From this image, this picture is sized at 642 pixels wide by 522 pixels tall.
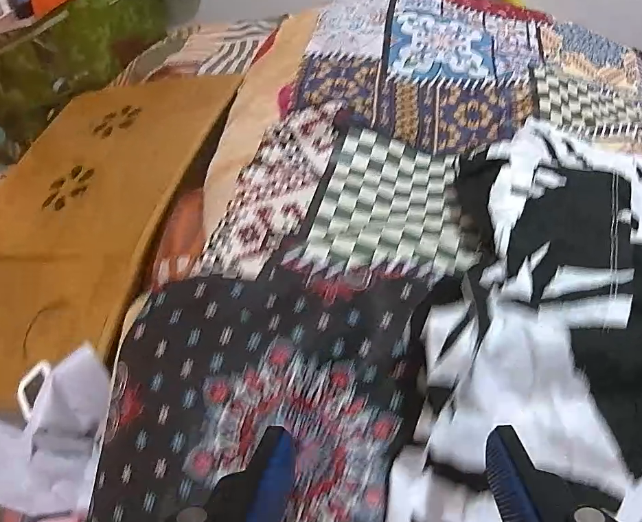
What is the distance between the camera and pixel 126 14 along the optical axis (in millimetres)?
1066

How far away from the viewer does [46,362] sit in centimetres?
29.9

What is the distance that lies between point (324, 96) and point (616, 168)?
0.295 m

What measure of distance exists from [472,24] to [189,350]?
555 millimetres

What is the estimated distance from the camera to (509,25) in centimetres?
52.0

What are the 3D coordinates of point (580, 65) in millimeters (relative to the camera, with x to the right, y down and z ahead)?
(354, -304, 482)

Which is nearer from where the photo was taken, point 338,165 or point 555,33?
point 338,165

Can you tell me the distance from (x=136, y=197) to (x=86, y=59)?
0.949 meters

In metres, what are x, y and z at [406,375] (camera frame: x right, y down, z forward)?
(0.044, 0.060, 0.213)

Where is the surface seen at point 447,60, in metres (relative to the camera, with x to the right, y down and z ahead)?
(0.144, -0.254, 0.466)

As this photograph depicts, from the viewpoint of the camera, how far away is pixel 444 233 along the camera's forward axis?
316 millimetres

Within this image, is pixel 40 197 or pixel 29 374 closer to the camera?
pixel 29 374

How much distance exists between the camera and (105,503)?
17.7 cm

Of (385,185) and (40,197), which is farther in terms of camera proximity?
(40,197)

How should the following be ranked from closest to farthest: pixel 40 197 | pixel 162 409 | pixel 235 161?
pixel 162 409 → pixel 235 161 → pixel 40 197

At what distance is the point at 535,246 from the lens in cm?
23.0

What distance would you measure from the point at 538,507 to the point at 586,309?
16.9 centimetres

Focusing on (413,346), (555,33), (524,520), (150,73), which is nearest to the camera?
(524,520)

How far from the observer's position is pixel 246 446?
0.188 metres

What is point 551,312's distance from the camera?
201 millimetres

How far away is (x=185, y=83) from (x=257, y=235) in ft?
1.329

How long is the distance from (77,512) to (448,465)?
0.284 metres

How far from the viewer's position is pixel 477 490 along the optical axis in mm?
150
